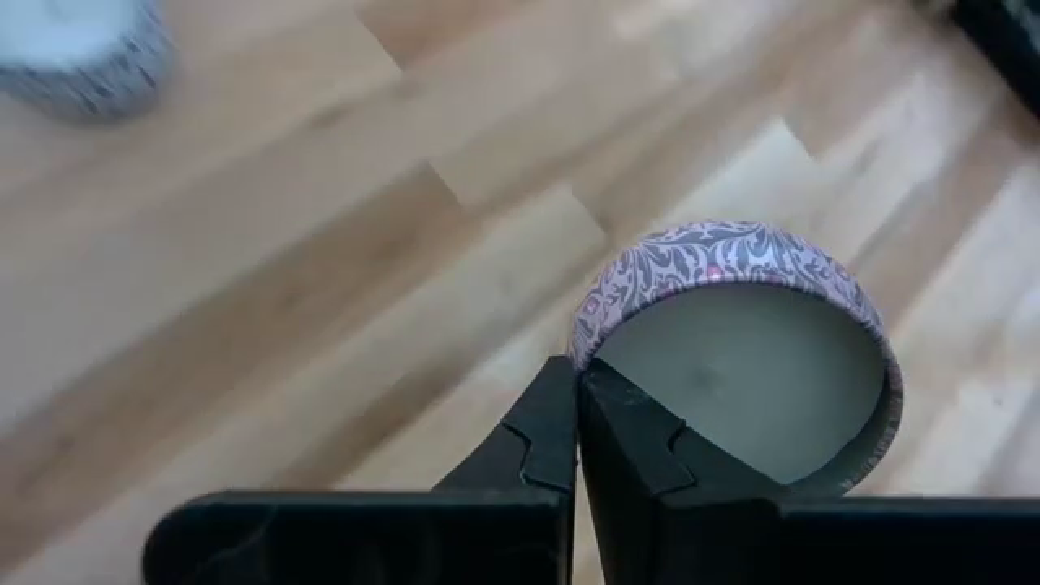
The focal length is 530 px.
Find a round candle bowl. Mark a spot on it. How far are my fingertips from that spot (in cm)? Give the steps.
Where the fingertips would meet: at (572, 388), depth ~ 11.0 cm
Round candle bowl: at (727, 316), depth ~ 10.5 cm
Forward = object depth - fingertip depth = 10.5 - 11.0 = -0.5 cm
Right of the fingertips ~ 3.1 cm
Down from the fingertips ~ -1.5 cm
Distance = sqrt(forward**2 + right**2 + down**2) = sqrt((-0.5)**2 + 3.1**2 + (-1.5)**2) = 3.5 cm
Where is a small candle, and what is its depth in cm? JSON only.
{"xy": [756, 359], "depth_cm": 10.9}
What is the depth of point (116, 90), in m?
0.191
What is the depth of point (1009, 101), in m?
0.380
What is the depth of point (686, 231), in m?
0.103
